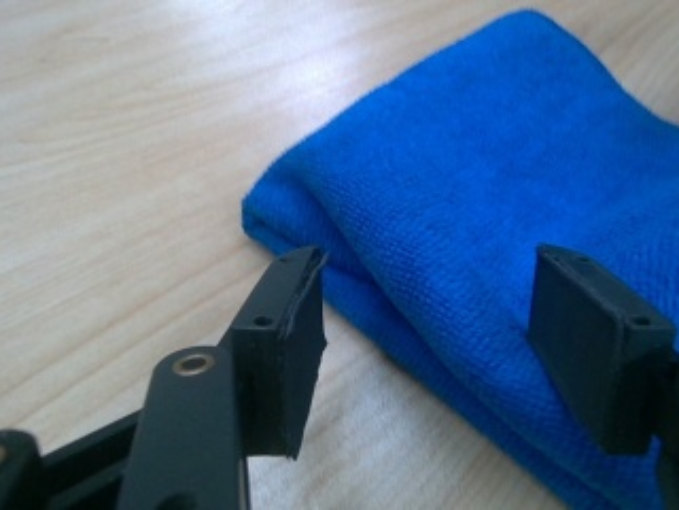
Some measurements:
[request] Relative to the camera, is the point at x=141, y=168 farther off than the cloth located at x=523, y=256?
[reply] yes
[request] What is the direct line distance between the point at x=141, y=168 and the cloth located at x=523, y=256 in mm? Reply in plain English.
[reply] Estimated: 144 millimeters.
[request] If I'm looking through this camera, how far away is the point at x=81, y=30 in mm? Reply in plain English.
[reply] Somewhere near 241 millimeters.
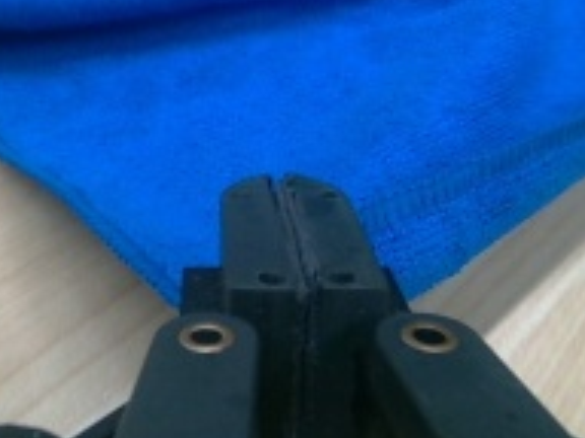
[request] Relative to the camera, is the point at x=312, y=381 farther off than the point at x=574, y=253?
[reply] no
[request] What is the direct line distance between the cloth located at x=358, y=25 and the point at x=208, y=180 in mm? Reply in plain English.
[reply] Estimated: 91 millimeters.
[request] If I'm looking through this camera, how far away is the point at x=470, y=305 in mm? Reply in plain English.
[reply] Somewhere near 185 millimeters.
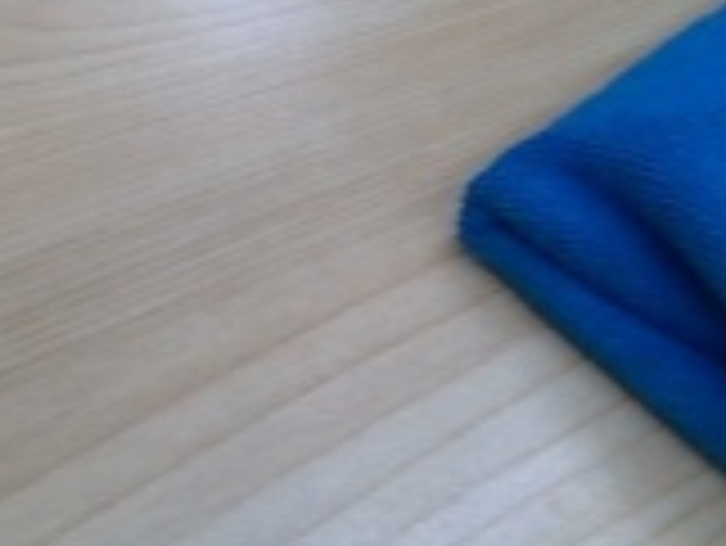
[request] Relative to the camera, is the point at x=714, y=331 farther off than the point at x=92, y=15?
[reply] no
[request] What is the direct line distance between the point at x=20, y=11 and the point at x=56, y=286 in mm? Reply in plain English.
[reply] Estimated: 80 millimeters.
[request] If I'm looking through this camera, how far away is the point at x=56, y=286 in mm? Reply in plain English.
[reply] Somewhere near 172 millimeters.
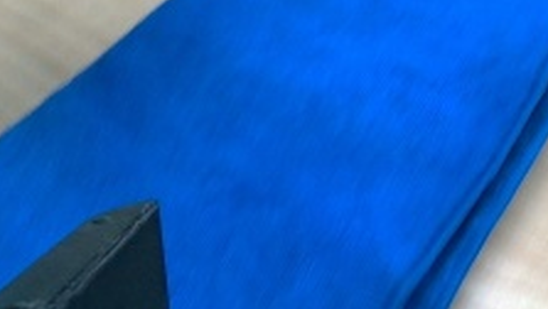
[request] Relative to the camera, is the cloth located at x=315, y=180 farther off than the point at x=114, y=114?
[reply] no
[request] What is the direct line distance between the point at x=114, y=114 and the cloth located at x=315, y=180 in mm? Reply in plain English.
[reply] Estimated: 77 millimeters.
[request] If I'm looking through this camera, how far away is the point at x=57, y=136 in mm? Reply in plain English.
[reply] Somewhere near 195 millimeters.
